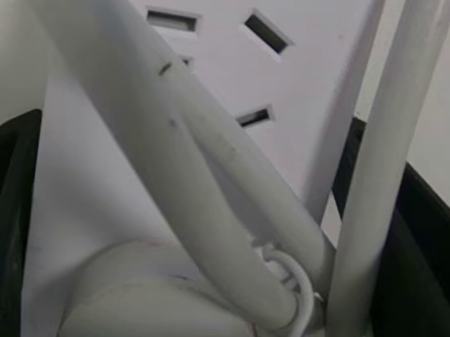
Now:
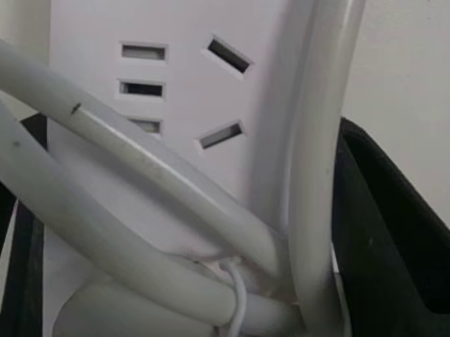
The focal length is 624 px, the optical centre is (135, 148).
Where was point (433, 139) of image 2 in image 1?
out of view
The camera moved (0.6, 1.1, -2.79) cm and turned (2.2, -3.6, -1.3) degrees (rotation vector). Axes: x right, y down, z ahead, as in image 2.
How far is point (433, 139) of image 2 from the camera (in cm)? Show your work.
Same point in image 1: out of view, so can't triangulate
Depth ≈ 15.3 cm
